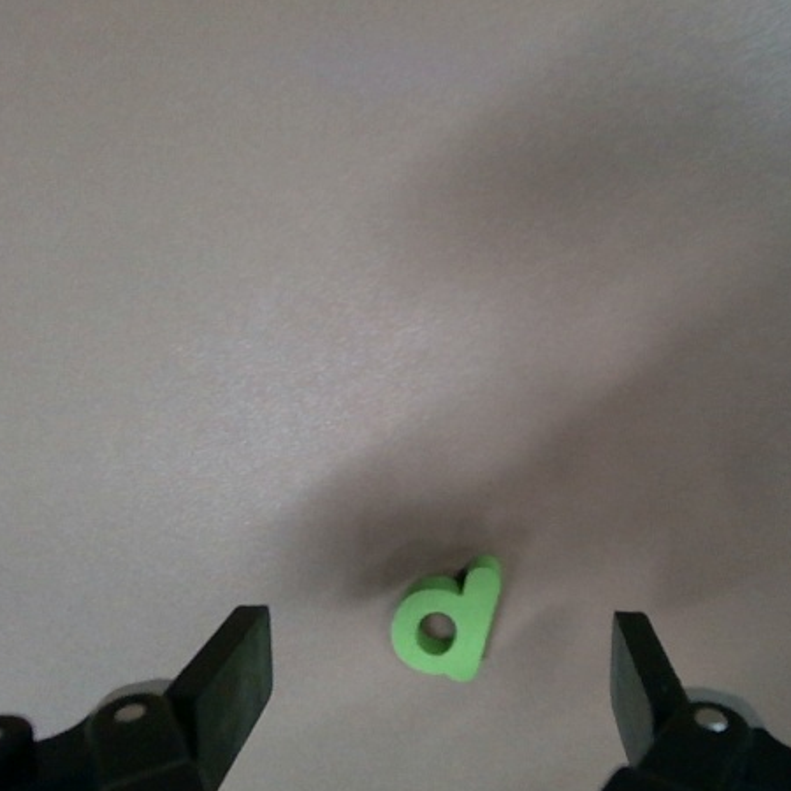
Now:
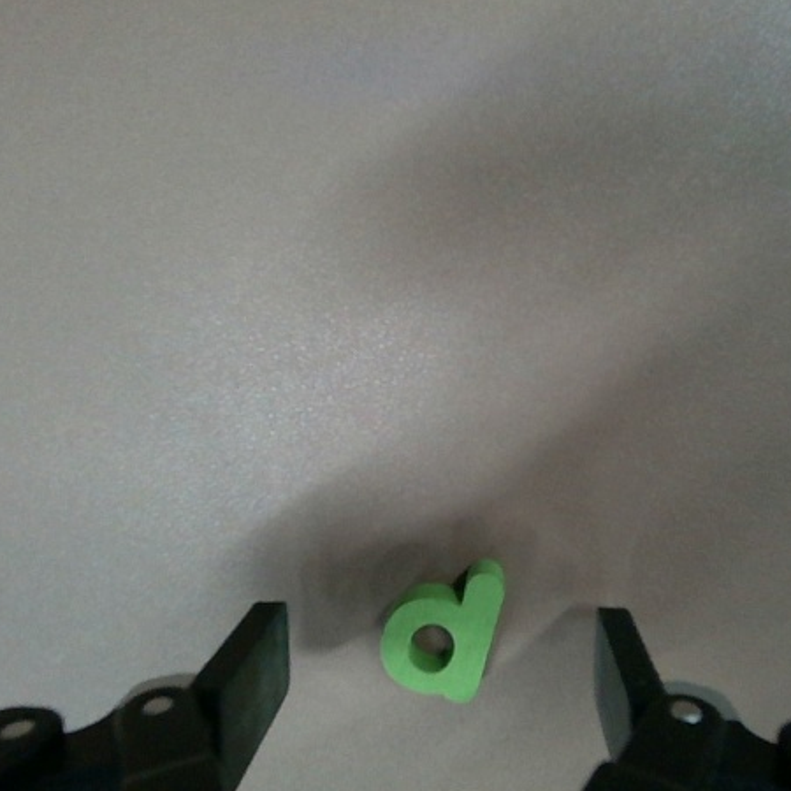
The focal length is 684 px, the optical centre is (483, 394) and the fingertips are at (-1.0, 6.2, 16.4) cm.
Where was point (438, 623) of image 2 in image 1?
[442, 611]
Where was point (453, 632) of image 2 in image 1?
[455, 619]
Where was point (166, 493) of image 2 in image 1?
[202, 496]
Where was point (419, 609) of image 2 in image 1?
[424, 598]
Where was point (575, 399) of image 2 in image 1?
[563, 413]
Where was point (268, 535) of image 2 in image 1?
[291, 533]
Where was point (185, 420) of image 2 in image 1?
[218, 432]
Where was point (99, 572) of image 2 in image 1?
[142, 566]
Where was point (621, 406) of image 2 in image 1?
[604, 419]
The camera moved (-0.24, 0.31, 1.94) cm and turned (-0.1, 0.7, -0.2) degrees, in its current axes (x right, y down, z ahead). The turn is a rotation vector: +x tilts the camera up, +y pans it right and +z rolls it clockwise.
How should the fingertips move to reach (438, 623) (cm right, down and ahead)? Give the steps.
In image 1: (442, 611)
Lens distortion: small
With the camera's turn undone = (442, 611) rotated by (0.1, -0.7, 0.2) degrees = (433, 610)
Shift in y = 610 - 623 = -13 px
Pixels from centre = 610 - 394 = 216 px
Depth = (focal length * move down - pixels from centre * move ahead) / shift = (684 * 0.31 - 216 * 1.94) / (-13) = (212.04 - 419.04) / (-13) = -207 / (-13) = 15.9 cm
Right of the camera = (x - centre x) * depth / focal length = (438 - 483) * 15.9 / 684 = -1.0 cm
Down from the camera = (y - centre y) * depth / focal length = (623 - 394) * 15.9 / 684 = 5.3 cm
From the fingertips = (right, down, depth) - fingertips = (-1.0, 5.3, 15.9) - (-1.0, 6.2, 16.4) = (0.0, -0.9, -0.5) cm
Between the fingers? yes
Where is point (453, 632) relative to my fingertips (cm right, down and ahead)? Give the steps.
In image 1: (455, 619)
Lens distortion: small
With the camera's turn undone = (455, 619) rotated by (0.1, -0.7, 0.2) degrees = (446, 618)
Shift in y = 618 - 632 = -14 px
Pixels from centre = 618 - 394 = 224 px
Depth = (focal length * move down - pixels from centre * move ahead) / shift = (684 * 0.31 - 224 * 1.94) / (-14) = (212.04 - 434.56) / (-14) = -222.52 / (-14) = 15.9 cm
Right of the camera = (x - centre x) * depth / focal length = (453 - 483) * 15.9 / 684 = -0.7 cm
Down from the camera = (y - centre y) * depth / focal length = (632 - 394) * 15.9 / 684 = 5.5 cm
From the fingertips = (right, down, depth) - fingertips = (-0.7, 5.5, 15.9) - (-1.0, 6.2, 16.4) = (0.3, -0.7, -0.5) cm
Between the fingers? yes
